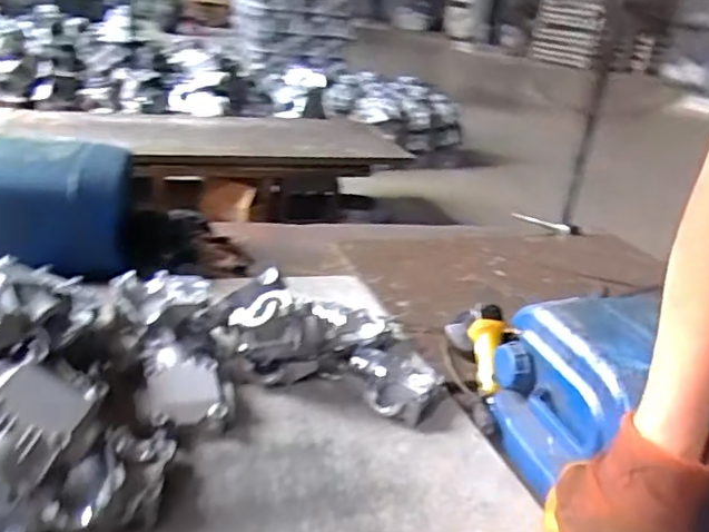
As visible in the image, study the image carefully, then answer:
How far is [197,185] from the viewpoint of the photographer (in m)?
2.46

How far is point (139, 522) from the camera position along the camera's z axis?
2.351 feet

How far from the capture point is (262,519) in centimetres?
74.7

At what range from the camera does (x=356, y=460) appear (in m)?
0.88

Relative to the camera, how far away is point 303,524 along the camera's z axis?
74.6 cm

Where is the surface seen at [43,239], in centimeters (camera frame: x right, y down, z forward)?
(-59.3, -5.0, 120.3)

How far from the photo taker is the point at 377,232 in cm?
168.8

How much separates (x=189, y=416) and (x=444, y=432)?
366 mm

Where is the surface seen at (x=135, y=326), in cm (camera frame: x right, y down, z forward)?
(-32.7, 9.1, 94.9)

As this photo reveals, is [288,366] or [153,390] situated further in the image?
[288,366]

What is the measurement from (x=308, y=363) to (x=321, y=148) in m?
1.76

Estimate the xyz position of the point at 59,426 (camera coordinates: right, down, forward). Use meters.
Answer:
(-0.306, 0.167, 0.653)

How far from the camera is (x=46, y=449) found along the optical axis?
0.64 m

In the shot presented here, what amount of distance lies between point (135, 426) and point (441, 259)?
901 mm

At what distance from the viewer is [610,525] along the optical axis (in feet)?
1.45

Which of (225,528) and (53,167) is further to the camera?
(53,167)

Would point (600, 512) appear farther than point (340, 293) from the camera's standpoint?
No

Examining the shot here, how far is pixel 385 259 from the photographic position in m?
1.48

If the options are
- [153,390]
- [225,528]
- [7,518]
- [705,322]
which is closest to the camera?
[705,322]

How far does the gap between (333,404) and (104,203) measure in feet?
2.00

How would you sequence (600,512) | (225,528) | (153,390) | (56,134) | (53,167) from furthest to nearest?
1. (56,134)
2. (53,167)
3. (153,390)
4. (225,528)
5. (600,512)

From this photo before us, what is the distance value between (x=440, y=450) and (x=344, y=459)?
0.466 feet

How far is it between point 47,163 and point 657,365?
110.1 centimetres
